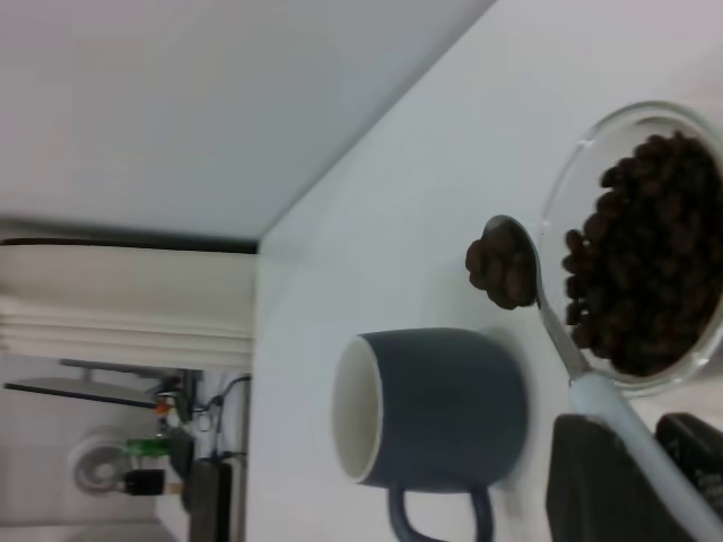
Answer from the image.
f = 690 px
What distance separates the spot at pixel (330,489) from the camera?
[a] 26.0 centimetres
[b] 64.5 centimetres
[c] 16.5 centimetres
[d] 40.9 centimetres
[b] 64.5 centimetres
Okay, how far behind the spot at pixel (458,227) does the spot at pixel (229,405) sit?
[a] 97.2 centimetres
[b] 185.9 centimetres
[a] 97.2 centimetres
Could you estimate how far the spot at pixel (19,378) is from the camera?
[a] 848.8 centimetres
[b] 316.2 centimetres
[c] 193.0 centimetres
[d] 518.1 centimetres
[c] 193.0 centimetres
Give me the depth of the spot at pixel (664,517).
[a] 18.8 centimetres
[b] 2.1 centimetres
[c] 9.0 centimetres
[d] 4.3 centimetres
[c] 9.0 centimetres
Say how far the spot at pixel (19,378) is from the spot at pixel (330,489).
[a] 157.7 centimetres
[b] 52.4 centimetres
[c] 273.7 centimetres
[d] 90.9 centimetres
[a] 157.7 centimetres
Depth comparison between the spot at pixel (81,445) and the spot at pixel (688,184): which is farther?
[a] the spot at pixel (688,184)
[b] the spot at pixel (81,445)
[b] the spot at pixel (81,445)
Tell me the distance between the spot at pixel (688,184) and the spot at pixel (458,227).
[a] 15.3 centimetres
[b] 25.7 centimetres
[c] 43.0 centimetres
[d] 9.2 centimetres
[b] 25.7 centimetres
